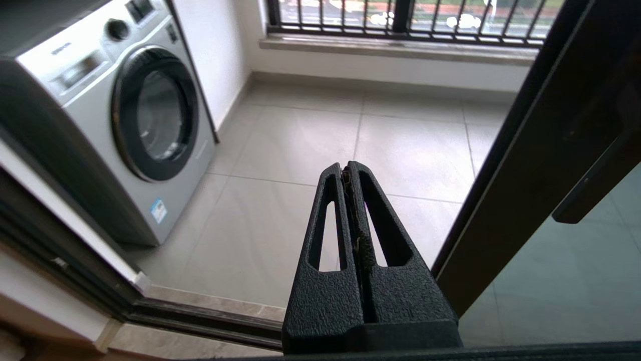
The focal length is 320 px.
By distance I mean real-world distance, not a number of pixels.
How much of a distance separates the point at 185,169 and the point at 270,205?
404 mm

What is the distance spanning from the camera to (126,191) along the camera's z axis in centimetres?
109.8

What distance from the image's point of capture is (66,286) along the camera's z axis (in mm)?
952

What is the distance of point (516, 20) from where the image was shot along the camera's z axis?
179.9 centimetres

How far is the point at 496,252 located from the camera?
469mm

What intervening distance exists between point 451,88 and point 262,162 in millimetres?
1251

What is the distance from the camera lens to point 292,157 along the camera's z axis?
5.590 feet

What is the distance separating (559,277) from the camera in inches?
47.79

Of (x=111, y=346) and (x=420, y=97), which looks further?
(x=420, y=97)

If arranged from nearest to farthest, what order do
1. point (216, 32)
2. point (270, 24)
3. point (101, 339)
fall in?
point (101, 339), point (216, 32), point (270, 24)

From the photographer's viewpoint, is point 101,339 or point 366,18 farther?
point 366,18

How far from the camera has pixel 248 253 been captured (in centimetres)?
134.7

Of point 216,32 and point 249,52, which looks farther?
point 249,52

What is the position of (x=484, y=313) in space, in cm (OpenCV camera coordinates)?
(59.6, 47.4, 114.4)

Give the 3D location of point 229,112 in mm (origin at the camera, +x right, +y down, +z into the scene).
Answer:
(-512, -397, 1882)

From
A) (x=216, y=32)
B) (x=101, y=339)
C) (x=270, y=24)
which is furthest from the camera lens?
(x=270, y=24)

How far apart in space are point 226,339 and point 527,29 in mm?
2160

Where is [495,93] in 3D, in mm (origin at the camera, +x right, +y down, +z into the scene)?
(1079, -531, 1948)

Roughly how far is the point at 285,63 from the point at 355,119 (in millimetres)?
601

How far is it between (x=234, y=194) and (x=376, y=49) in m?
1.159

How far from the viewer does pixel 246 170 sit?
1.649m

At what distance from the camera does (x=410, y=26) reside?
1950 millimetres

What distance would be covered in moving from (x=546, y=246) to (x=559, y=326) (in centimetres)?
32.7
